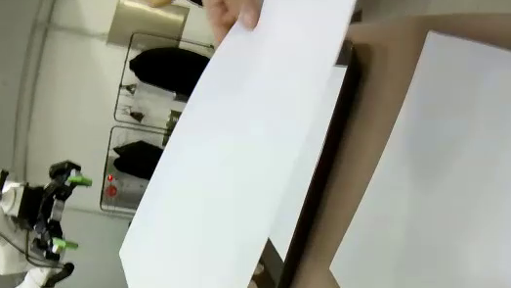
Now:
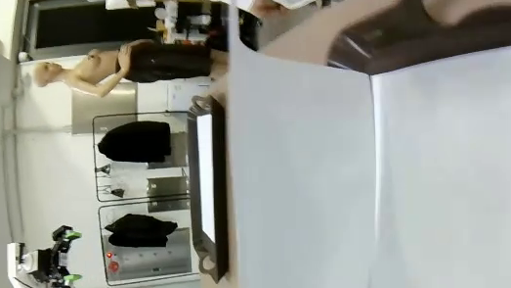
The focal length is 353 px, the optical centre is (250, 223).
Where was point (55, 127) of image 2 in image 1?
[90, 32]
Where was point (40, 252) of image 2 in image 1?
[27, 191]
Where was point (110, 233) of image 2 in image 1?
[117, 156]
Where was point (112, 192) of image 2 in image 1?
[131, 114]
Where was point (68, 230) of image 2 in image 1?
[74, 171]
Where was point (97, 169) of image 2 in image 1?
[122, 86]
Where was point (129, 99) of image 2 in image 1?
[176, 22]
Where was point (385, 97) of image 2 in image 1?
out of view
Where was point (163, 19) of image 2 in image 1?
out of view
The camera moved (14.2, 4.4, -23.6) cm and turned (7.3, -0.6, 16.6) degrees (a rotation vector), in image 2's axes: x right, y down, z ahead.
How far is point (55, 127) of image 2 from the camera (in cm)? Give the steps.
In image 1: (90, 32)
Lens distortion: too large to triangulate
Depth by eye ≈ 387.4 cm
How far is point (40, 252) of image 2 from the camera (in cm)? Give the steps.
In image 1: (27, 191)
Lens distortion: too large to triangulate
Depth by eye ≈ 71.3 cm
